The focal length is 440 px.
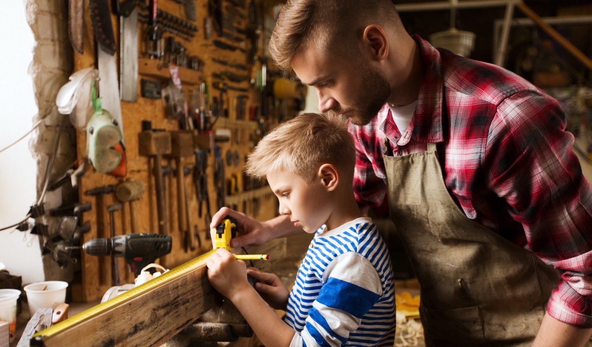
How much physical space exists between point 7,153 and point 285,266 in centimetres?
169

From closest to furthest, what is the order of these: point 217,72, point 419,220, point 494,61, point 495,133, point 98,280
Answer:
point 495,133 → point 419,220 → point 98,280 → point 217,72 → point 494,61

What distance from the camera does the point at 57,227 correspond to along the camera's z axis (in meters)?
2.38

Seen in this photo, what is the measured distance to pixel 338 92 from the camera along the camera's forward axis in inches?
48.9

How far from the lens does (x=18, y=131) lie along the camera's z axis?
2240mm

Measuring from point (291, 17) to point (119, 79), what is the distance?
6.09 ft

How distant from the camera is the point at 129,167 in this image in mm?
2932

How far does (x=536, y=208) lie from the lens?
1.14 m

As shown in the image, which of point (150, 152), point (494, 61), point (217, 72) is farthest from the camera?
point (494, 61)

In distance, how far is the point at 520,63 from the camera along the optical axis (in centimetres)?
648

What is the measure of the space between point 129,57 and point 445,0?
5255 millimetres

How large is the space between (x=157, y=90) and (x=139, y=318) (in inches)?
95.0

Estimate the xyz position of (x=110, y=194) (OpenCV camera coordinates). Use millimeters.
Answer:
(-1147, 127, 2719)

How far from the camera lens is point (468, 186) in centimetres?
125

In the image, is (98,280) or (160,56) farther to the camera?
(160,56)

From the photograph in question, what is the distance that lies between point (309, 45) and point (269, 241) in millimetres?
931

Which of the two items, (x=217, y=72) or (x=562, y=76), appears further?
(x=562, y=76)

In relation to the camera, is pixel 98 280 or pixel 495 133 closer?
pixel 495 133

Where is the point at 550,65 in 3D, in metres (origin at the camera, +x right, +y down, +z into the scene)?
(3.66, -1.56, 6.36)

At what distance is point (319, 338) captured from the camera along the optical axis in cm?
117

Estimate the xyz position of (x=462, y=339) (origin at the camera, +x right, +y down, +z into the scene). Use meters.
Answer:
(0.57, 0.57, 1.51)

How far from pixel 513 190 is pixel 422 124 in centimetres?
31

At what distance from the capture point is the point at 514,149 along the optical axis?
1.13 metres
